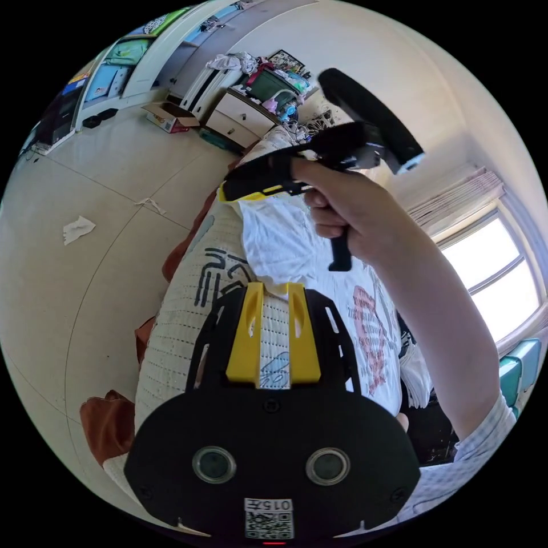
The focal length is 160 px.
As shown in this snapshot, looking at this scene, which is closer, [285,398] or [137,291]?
[285,398]

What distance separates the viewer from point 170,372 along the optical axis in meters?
0.099

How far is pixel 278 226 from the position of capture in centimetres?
23.6

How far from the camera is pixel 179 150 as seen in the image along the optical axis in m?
0.717

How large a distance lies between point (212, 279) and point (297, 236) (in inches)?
6.55

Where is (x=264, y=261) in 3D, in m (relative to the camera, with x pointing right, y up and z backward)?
(-0.014, 0.020, -0.185)

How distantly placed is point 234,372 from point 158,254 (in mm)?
618

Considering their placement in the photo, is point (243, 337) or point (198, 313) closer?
point (243, 337)

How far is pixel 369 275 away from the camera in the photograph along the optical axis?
1.745 feet

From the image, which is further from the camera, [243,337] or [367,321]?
[367,321]

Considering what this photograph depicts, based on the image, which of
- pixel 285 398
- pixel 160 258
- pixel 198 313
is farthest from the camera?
pixel 160 258

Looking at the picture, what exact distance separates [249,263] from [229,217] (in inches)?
3.08

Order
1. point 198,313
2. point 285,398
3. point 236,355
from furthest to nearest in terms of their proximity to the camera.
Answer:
point 198,313 > point 236,355 > point 285,398

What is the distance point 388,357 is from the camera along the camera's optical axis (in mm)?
395

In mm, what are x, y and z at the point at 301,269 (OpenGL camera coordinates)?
(35, 14, -226)

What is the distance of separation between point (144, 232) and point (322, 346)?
0.701 m

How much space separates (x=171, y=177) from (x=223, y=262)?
33.54 inches

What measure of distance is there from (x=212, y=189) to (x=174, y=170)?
254mm

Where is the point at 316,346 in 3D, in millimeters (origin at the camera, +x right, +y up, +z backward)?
(19, -32, -72)

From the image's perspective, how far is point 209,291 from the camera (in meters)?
0.142

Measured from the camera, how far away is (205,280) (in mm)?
146

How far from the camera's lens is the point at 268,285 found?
175 mm

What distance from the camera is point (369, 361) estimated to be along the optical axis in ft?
0.940
